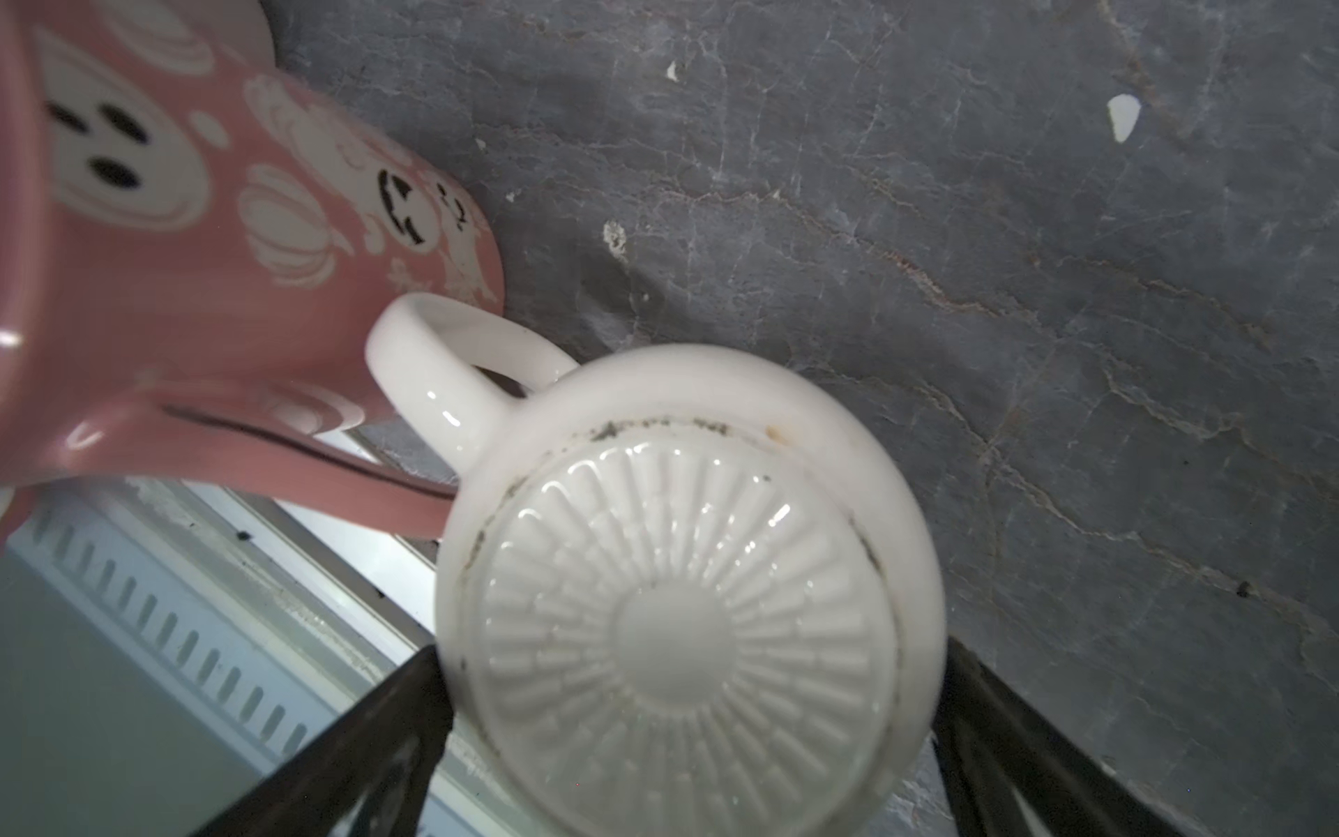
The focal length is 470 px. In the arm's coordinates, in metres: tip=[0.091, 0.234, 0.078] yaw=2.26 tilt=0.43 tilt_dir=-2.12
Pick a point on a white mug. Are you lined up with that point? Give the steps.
White mug: at (682, 600)
Spot straight below the gripper: (682, 671)
Gap right in the image ~ 0.002 m
Gap up in the image ~ 0.022 m
Image right, in the arm's axes = (cos(yaw), sin(yaw)) = (cos(2.26), sin(2.26)) = (-0.636, 0.772)
Image up, in the arm's axes = (-sin(yaw), cos(yaw)) = (-0.772, -0.636)
Move = gap right * image right + gap up * image up = 0.002 * (-0.636, 0.772) + 0.022 * (-0.772, -0.636) = (-0.018, -0.012) m
Goal = tip + move = (0.091, 0.234) + (-0.018, -0.012) = (0.073, 0.222) m
Length of the move = sqrt((-0.018)**2 + (-0.012)**2) = 0.022 m
Lined up (within 0.02 m)? 0.022 >= 0.02, so no
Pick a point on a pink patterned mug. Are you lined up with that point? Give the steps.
Pink patterned mug: at (180, 239)
Spot straight below the gripper: (682, 671)
Gap right in the image ~ -0.072 m
Gap up in the image ~ 0.075 m
Image right, in the arm's axes = (cos(yaw), sin(yaw)) = (cos(2.26), sin(2.26)) = (-0.636, 0.772)
Image up, in the arm's axes = (-sin(yaw), cos(yaw)) = (-0.772, -0.636)
Move = gap right * image right + gap up * image up = -0.072 * (-0.636, 0.772) + 0.075 * (-0.772, -0.636) = (-0.012, -0.103) m
Goal = tip + move = (0.091, 0.234) + (-0.012, -0.103) = (0.079, 0.131) m
Length of the move = sqrt((-0.012)**2 + (-0.103)**2) = 0.104 m
Lined up (within 0.02 m)? 0.104 >= 0.02, so no
